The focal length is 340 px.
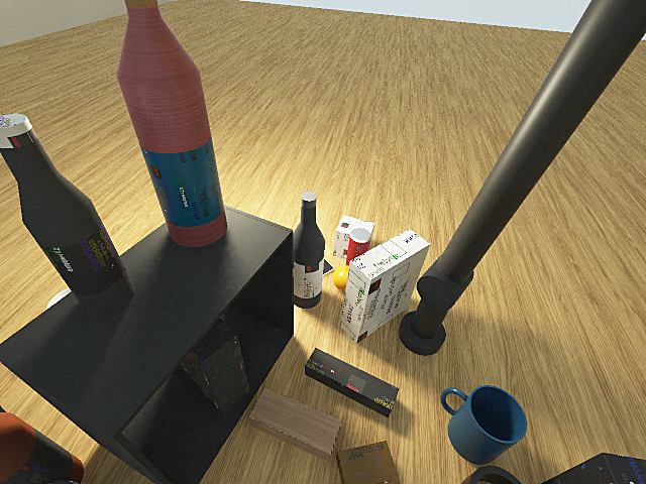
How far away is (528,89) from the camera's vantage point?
2.153 metres

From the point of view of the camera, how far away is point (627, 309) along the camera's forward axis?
86.4 centimetres

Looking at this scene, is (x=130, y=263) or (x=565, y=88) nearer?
(x=565, y=88)

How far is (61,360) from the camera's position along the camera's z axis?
0.369 m

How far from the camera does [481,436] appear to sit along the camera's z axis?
0.528 meters

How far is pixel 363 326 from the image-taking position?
713mm

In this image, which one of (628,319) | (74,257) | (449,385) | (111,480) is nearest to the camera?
(74,257)

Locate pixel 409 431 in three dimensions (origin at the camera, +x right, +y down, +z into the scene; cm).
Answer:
(15.9, 34.9, 62.3)

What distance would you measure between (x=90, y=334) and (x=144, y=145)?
23.1 centimetres

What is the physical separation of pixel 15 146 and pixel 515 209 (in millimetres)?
562

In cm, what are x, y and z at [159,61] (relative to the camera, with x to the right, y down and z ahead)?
(-16.8, -18.7, 34.9)

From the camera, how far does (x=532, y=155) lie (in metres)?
0.413

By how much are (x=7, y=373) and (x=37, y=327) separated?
0.417 metres

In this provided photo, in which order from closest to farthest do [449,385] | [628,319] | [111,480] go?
1. [111,480]
2. [449,385]
3. [628,319]

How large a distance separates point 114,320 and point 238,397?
0.313m

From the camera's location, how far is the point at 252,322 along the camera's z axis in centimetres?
76.8

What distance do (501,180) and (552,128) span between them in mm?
86

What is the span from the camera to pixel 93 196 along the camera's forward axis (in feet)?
3.582

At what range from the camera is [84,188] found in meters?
1.121

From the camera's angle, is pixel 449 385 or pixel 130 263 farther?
pixel 449 385

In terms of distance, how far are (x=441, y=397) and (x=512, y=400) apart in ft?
0.376

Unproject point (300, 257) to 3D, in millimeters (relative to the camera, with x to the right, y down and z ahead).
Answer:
(-47, 32, 697)
